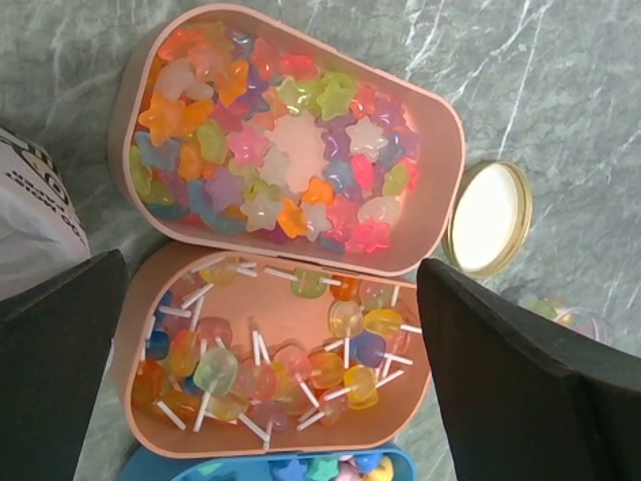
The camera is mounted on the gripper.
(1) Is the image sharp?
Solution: It is a little soft, but the main objects are easy to make out.
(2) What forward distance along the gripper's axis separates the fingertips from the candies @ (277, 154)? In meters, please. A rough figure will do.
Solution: 0.11 meters
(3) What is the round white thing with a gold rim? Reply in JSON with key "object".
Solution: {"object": "lid"}
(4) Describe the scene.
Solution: Two pink trays sit on a grey marbled surface, one holding translucent star-shaped pieces and the other small lollipop-like pieces with white sticks. Part of a blue container with colourful pieces shows at the bottom, with a round gold-rimmed lid to the right and a white bag-like item at the left. Two dark gripper fingers reach in from the sides.
